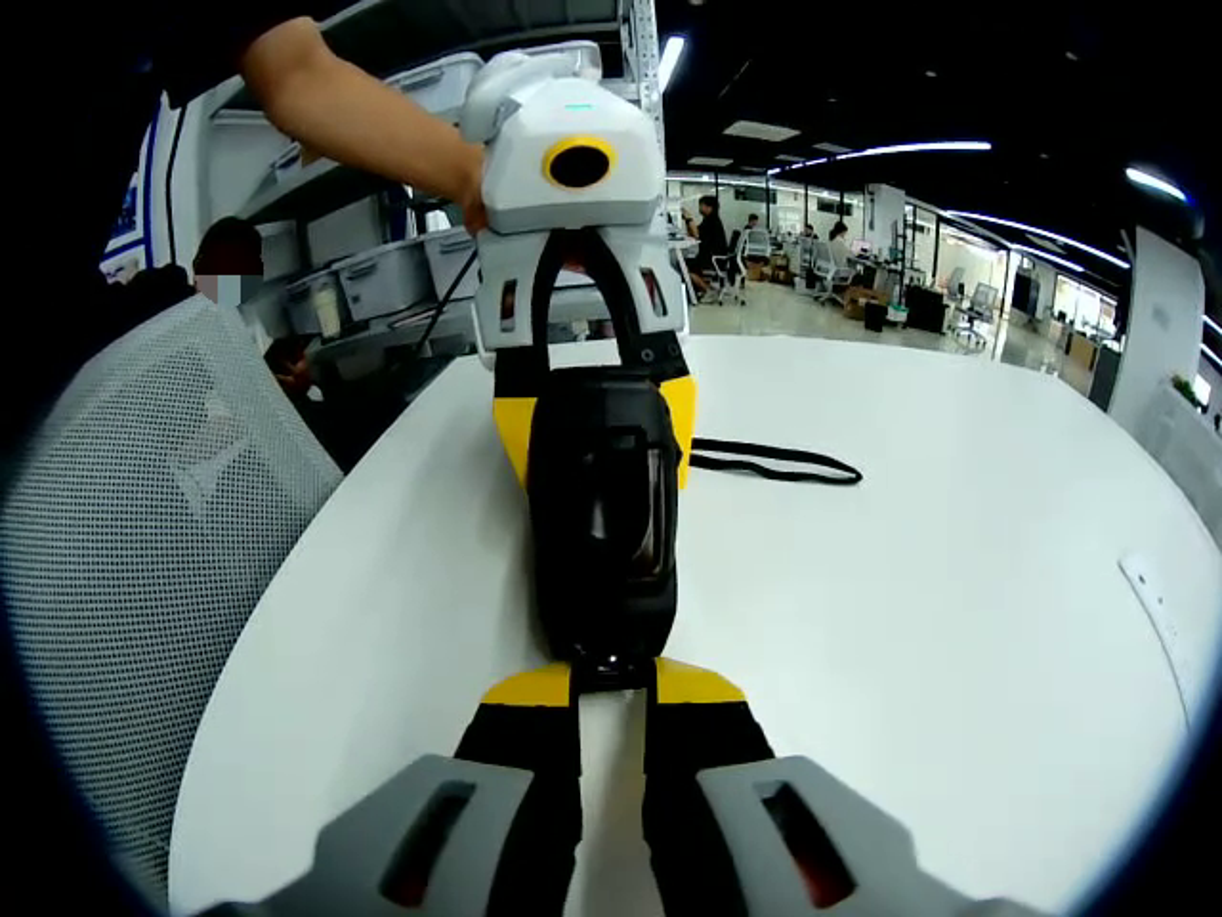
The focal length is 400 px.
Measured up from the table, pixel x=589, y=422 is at 0.080 metres.
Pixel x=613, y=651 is 0.033 metres above the table.
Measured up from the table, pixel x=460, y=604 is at 0.000 metres.
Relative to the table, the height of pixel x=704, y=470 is 0.000 metres.
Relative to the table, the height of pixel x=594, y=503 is 0.063 metres.
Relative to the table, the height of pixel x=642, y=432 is 0.077 metres.
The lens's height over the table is 0.135 metres.
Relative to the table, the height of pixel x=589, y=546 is 0.057 metres.
